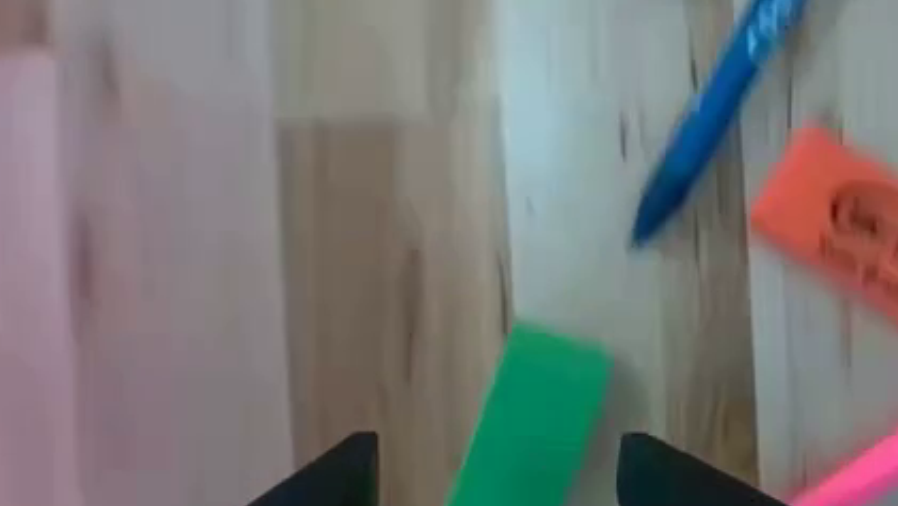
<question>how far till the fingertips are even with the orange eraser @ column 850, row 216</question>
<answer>0.026 meters</answer>
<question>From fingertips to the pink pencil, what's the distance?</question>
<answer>0.070 meters</answer>
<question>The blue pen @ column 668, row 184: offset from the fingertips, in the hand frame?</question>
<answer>Right by 0.030 meters, up by 0.040 meters and forward by 0.031 meters</answer>
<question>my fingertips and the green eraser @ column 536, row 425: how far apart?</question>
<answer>0.018 meters</answer>
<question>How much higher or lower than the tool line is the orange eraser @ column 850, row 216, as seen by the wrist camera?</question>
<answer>Up by 0.036 meters</answer>
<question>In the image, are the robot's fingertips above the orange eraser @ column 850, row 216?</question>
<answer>No</answer>
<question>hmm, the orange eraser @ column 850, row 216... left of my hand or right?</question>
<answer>Right</answer>
